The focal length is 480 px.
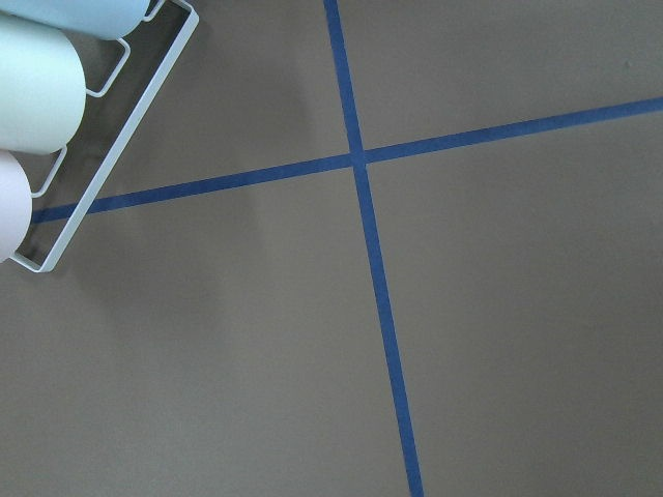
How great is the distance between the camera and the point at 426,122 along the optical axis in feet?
1.164

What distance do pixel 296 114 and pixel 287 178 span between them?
4.8 centimetres

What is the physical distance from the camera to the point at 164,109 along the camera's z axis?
1.186 ft

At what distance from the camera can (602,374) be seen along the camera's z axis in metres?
0.350

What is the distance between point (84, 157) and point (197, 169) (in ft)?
0.282

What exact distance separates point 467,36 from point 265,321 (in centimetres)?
25.8

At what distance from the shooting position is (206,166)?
36.0 cm

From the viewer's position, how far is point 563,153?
13.83 inches

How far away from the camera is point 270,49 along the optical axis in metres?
0.359

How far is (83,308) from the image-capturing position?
0.364 metres

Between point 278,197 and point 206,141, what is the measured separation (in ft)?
0.223

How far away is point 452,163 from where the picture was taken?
0.354 metres

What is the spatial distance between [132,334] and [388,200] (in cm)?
21.7

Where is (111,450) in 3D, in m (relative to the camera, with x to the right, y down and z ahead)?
(-0.167, 0.151, 0.363)

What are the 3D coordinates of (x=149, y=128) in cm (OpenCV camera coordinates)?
(-13.7, -9.2, 36.2)

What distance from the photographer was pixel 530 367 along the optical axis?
352 mm

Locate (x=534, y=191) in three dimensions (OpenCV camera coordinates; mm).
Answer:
(148, -44, 352)

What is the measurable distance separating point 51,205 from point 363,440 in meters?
0.293
